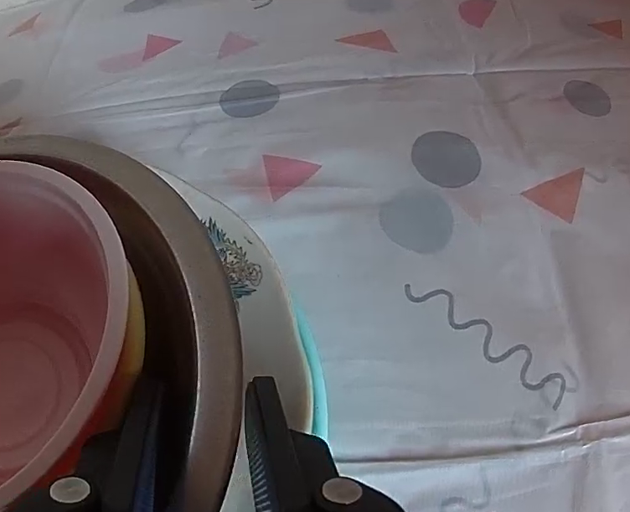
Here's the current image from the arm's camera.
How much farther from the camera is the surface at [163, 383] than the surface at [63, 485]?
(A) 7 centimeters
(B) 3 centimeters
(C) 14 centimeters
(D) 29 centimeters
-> B
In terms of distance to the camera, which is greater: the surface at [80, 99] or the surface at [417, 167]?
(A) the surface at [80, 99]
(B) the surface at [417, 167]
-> A
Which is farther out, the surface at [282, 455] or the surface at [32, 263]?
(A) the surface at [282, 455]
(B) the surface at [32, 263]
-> B
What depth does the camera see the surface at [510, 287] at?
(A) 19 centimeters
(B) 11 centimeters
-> A
